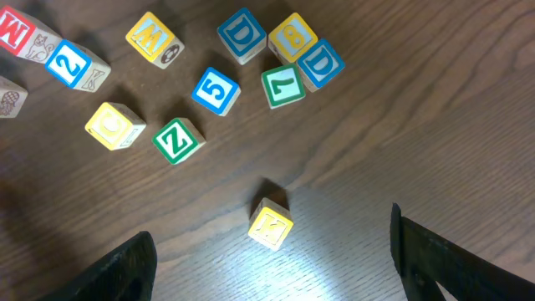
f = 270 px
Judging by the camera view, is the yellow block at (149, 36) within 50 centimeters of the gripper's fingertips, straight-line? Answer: Yes
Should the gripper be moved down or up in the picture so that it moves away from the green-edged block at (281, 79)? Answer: Down
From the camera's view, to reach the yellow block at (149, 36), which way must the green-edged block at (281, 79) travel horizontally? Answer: Left
